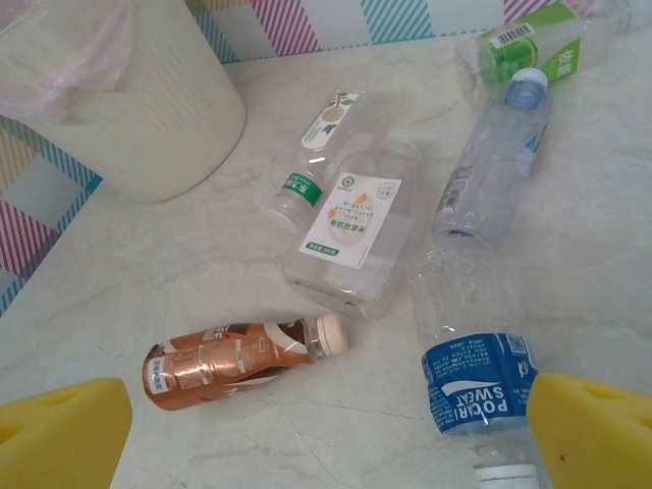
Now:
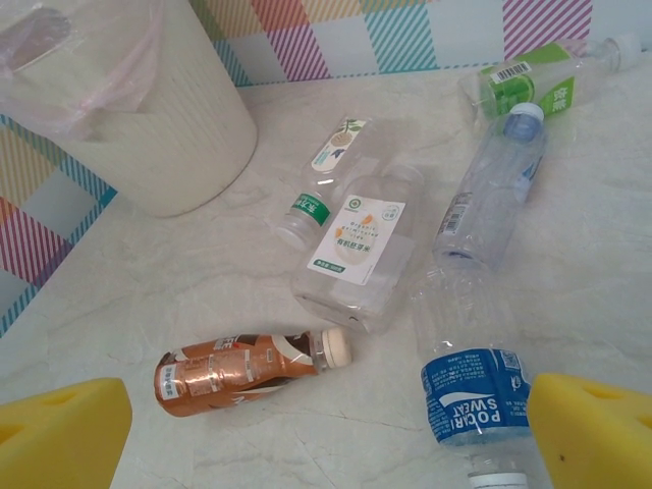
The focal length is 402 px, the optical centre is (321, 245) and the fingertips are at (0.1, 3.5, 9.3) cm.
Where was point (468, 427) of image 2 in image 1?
[473, 417]
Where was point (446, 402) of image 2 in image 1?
[449, 391]
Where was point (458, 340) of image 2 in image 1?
[461, 325]
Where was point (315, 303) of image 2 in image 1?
[308, 288]
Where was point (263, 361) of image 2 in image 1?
[255, 350]
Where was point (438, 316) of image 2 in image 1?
[439, 299]
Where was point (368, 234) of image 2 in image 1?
[362, 214]
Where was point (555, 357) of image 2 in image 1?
[564, 338]
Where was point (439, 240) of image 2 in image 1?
[438, 218]
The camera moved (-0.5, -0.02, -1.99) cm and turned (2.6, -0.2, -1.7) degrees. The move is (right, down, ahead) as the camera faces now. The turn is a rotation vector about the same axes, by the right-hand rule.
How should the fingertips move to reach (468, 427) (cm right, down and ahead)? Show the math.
Same point in image 1: (473, 417)
Lens distortion: small
Corrected for the turn = (473, 417) rotated by (-2.6, 0.2, 1.7) degrees = (472, 444)
Parallax in y = 444 - 427 = 17 px
Pixels from centre = 444 - 245 = 199 px
Depth = (focal length * move down - pixels from centre * move ahead) / parallax = (402 * (-0.02) - 199 * (-1.99)) / 17 = (-8.04 - (-396.01)) / 17 = 387.97 / 17 = 22.8 cm
Right of the camera = (x - centre x) * depth / focal length = (468 - 321) * 22.8 / 402 = 8.3 cm
Down from the camera = (y - centre y) * depth / focal length = (427 - 245) * 22.8 / 402 = 10.3 cm
Offset = (right, down, depth) - fingertips = (8.3, 10.3, 22.8) - (0.1, 3.5, 9.3) = (8.2, 6.8, 13.5) cm
Between the fingers? no
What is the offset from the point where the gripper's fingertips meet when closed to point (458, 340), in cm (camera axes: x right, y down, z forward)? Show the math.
Same point in image 1: (461, 325)
Lens distortion: small
Corrected for the turn = (461, 325) rotated by (-2.6, 0.2, 1.7) degrees = (461, 348)
Parallax in y = 348 - 340 = 8 px, too small to triangulate
Estimated depth ~ 26.5 cm
Right of the camera = (x - centre x) * depth / focal length = (458 - 321) * 26.5 / 402 = 9.0 cm
Down from the camera = (y - centre y) * depth / focal length = (340 - 245) * 26.5 / 402 = 6.3 cm
Offset = (right, down, depth) - fingertips = (9.0, 6.3, 26.5) - (0.1, 3.5, 9.3) = (8.9, 2.8, 17.2) cm
Between the fingers? no
